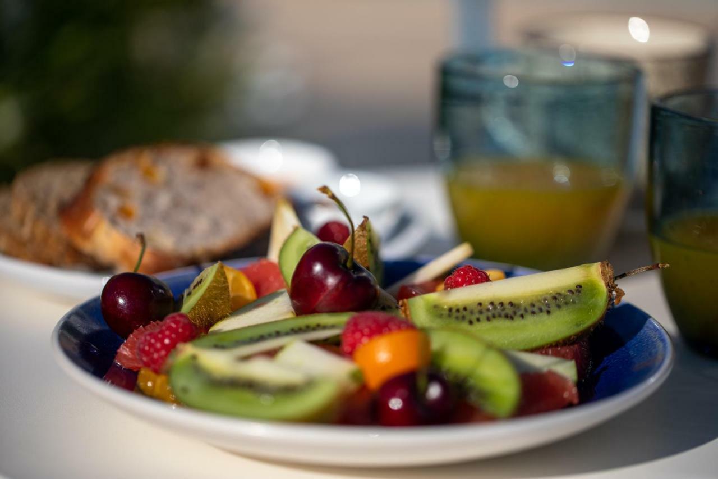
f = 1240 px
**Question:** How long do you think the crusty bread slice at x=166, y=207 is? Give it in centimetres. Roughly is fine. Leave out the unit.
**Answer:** 11

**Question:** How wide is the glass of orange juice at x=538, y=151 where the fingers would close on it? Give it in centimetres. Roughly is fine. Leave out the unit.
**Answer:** 9

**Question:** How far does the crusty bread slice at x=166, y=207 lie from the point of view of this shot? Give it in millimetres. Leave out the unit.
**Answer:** 643

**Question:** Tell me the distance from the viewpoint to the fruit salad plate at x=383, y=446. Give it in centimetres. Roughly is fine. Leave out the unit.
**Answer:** 36

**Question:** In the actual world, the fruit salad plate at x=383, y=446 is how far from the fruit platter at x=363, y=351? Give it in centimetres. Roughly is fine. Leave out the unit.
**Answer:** 3

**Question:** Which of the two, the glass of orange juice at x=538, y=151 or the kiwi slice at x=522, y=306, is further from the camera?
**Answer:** glass of orange juice

